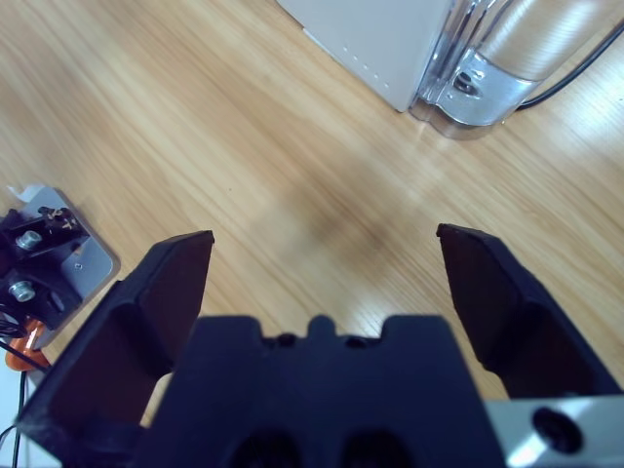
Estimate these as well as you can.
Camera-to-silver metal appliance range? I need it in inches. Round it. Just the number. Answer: 7
